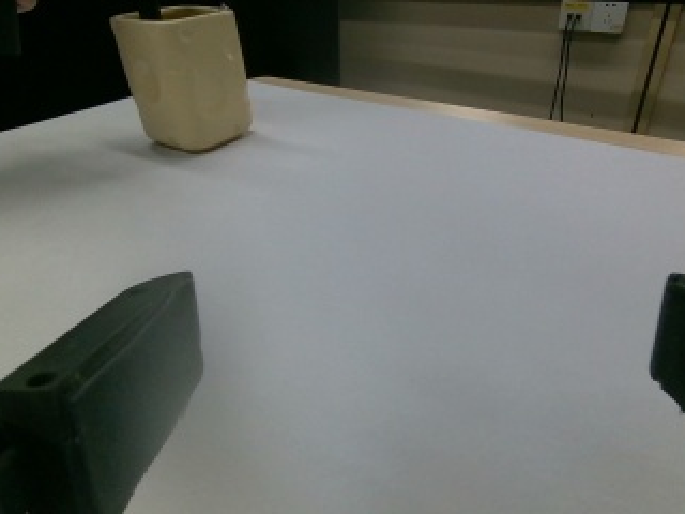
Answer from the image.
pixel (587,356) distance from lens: 19.3 centimetres
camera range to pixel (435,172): 35.7 centimetres
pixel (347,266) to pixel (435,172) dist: 13.6 centimetres
